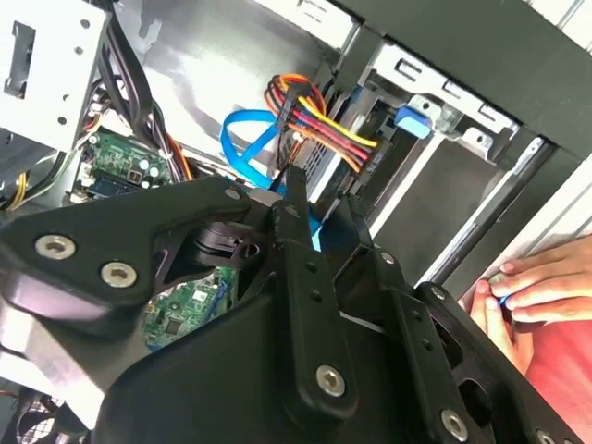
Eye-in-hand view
- camera depth of the surface at <153, 72> (m): 0.298
- distance camera to the surface at <108, 77> (m): 0.197
- the surface at <432, 399> depth value (m): 0.070
- point-to-point distance the surface at <108, 77>–the surface at <153, 72> (m): 0.110
- the surface at <419, 303> distance from viewpoint (m): 0.101
